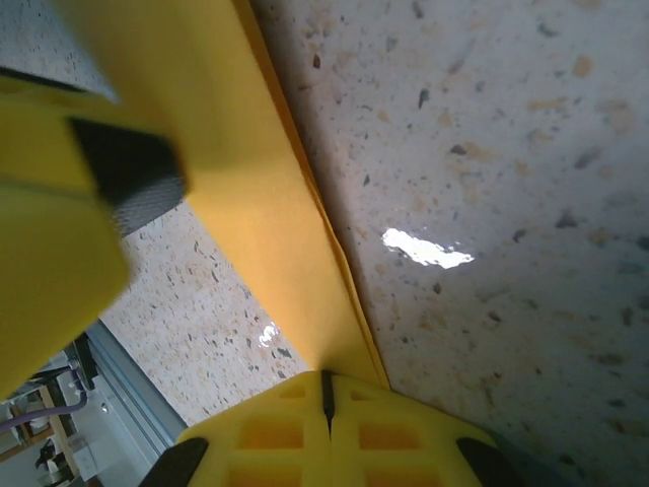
Q1. Depth to the spot at pixel (325,253), please.
A1. 7.8 centimetres.

Q2. Work out how far the paper near (254,183) is from the camera's viewpoint.
A2. 8.6 centimetres.

Q3. Need to know if the spot at pixel (5,290) is further from the camera than the spot at pixel (113,155). (Y/N)
A3. N.

